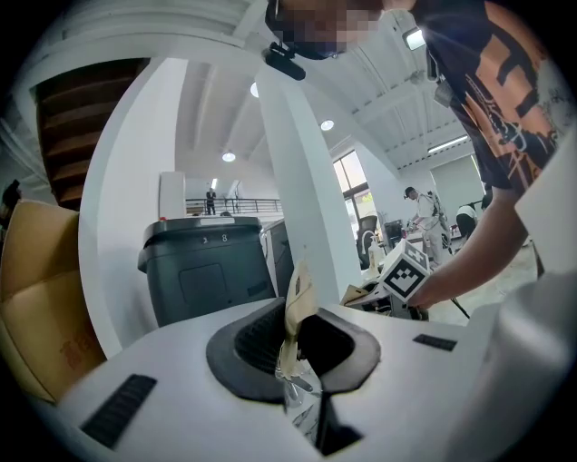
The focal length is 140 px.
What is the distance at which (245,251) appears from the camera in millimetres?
605

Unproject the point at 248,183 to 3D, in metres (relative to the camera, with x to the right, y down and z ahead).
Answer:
(-1.774, -2.077, 5.708)

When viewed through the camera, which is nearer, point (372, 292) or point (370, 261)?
point (372, 292)

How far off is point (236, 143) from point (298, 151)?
498.4cm

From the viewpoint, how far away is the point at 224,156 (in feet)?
14.904

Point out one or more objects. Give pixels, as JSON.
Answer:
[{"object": "wrapped toothbrush", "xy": [298, 293]}]

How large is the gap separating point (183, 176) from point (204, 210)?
4.396 m

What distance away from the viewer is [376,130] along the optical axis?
2.038m

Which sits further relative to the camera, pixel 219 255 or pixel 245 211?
pixel 245 211

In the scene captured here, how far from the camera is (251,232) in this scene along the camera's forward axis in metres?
0.653

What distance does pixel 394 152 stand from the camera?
9.318ft

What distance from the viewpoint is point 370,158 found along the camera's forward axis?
4.404 metres

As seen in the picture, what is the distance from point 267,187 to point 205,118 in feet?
12.319

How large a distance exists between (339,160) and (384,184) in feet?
7.123

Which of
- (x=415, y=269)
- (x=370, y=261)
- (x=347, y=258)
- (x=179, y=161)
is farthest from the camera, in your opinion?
(x=179, y=161)

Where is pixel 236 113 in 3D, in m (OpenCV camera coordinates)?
(-1.479, -3.343, 3.022)

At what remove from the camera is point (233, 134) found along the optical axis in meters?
3.801

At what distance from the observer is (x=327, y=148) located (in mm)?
640
